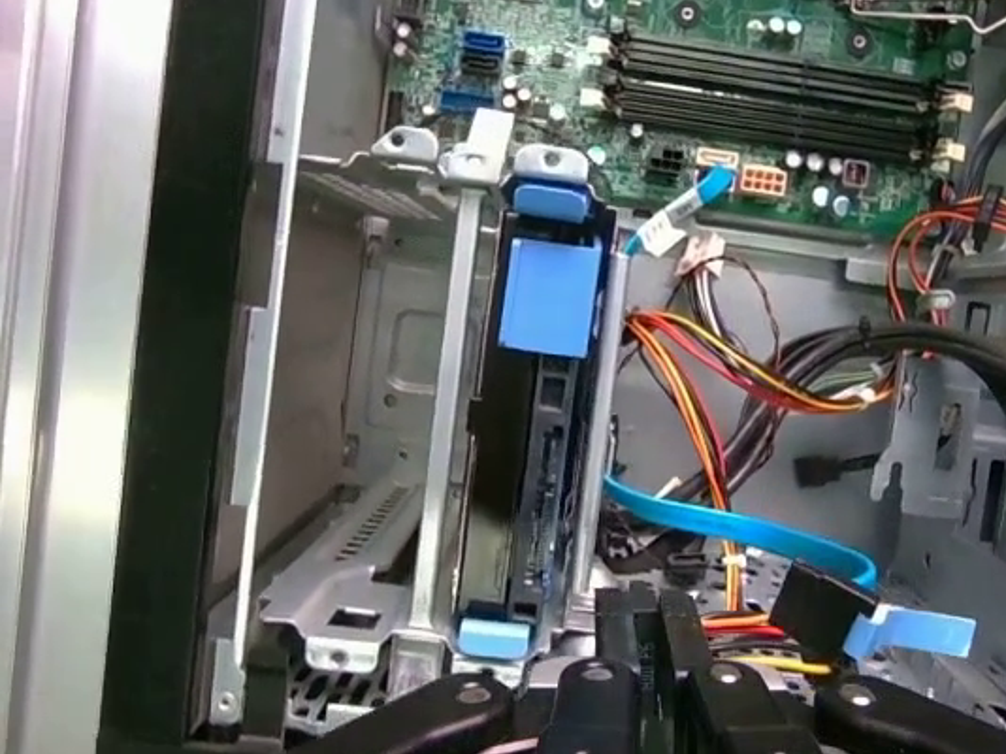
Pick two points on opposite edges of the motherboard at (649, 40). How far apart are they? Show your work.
Real size: about 24.4 cm
Endpoints: (392, 25), (969, 59)
Size in pixels = sqrt((969 - 392)^2 + (59 - 25)^2) = 578 px
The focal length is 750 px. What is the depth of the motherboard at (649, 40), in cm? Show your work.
Depth = focal length * real size / size in pixels = 750 * 24.4 / 578 = 31.7 cm
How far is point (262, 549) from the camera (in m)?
0.21
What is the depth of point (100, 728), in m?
0.16
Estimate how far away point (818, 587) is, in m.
0.14
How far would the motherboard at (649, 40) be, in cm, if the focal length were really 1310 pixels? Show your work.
Depth = focal length * real size / size in pixels = 1310 * 24.4 / 578 = 55.3 cm
